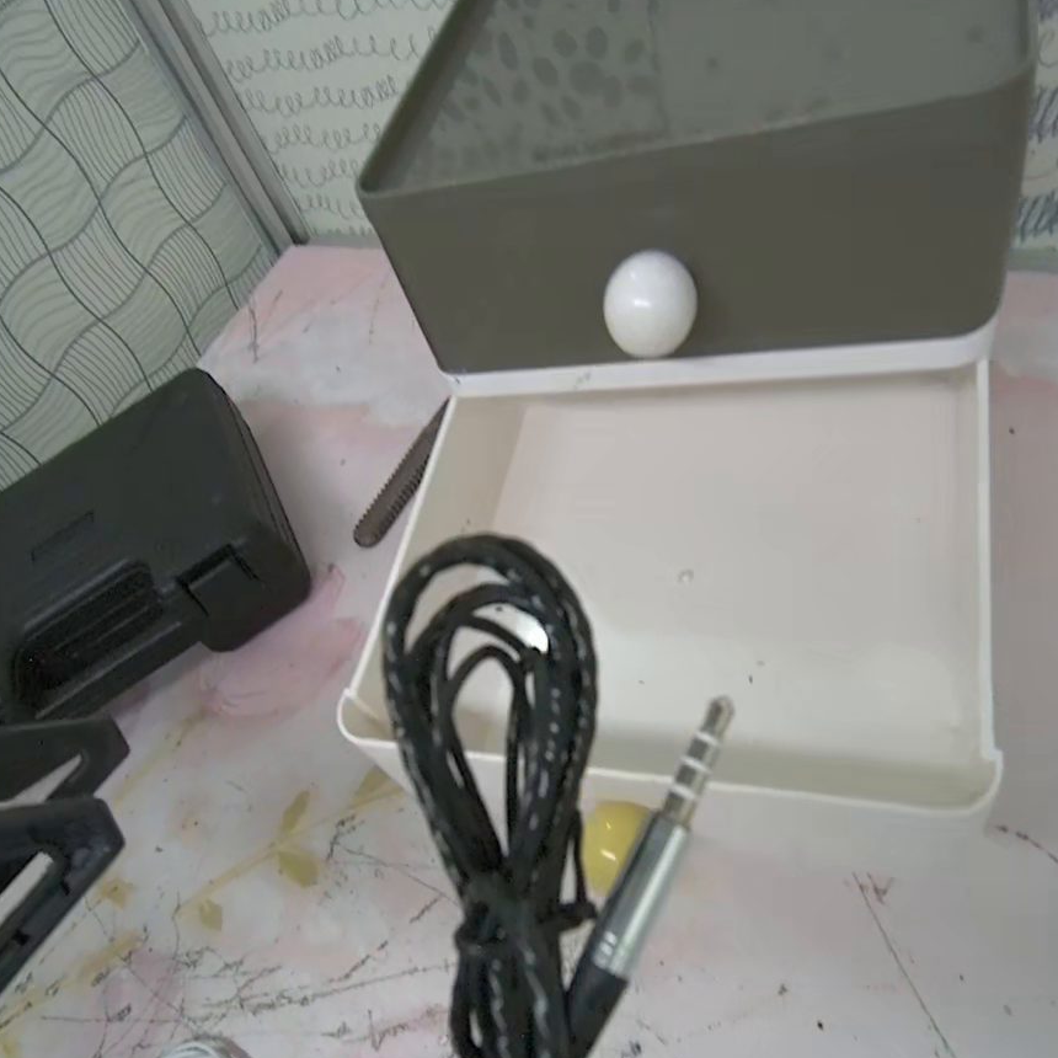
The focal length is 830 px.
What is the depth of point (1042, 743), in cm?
32.9
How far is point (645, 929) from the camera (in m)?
0.089
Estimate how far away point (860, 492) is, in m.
0.316
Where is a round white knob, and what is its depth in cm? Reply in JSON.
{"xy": [647, 298], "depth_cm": 24.9}
